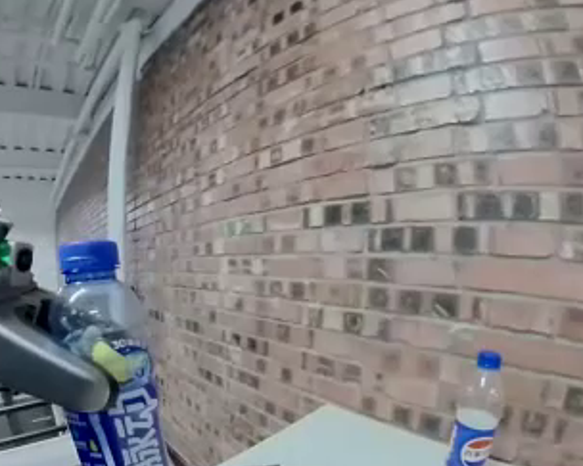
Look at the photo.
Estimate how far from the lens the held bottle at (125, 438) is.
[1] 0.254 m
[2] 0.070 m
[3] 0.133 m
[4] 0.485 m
3
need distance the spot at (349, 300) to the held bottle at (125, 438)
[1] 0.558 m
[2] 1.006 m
1
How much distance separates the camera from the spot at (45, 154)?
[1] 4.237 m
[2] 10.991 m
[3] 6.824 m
1
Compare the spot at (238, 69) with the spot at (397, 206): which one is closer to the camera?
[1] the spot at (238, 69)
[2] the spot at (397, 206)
2
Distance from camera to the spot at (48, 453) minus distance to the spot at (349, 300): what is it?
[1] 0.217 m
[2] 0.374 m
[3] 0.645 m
2
